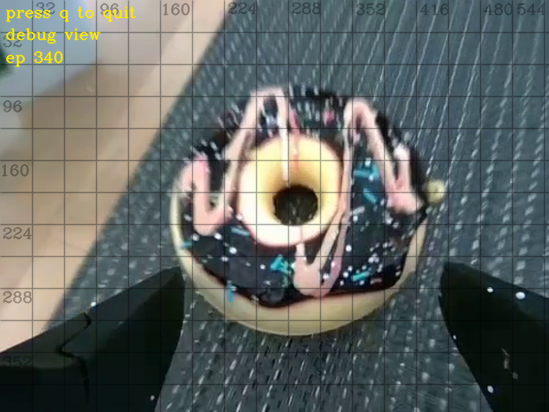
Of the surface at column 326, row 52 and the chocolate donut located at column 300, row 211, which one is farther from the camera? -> surface at column 326, row 52
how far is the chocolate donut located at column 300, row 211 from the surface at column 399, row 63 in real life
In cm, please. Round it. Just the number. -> 9
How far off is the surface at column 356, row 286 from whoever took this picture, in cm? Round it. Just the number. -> 10
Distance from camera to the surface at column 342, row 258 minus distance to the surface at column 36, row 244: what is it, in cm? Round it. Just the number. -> -5
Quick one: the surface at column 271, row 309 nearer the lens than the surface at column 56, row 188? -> yes
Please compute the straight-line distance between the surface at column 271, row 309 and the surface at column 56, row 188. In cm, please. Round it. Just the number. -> 12
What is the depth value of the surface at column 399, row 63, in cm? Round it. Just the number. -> 17
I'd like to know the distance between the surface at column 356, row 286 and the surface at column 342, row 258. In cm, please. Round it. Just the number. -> 1
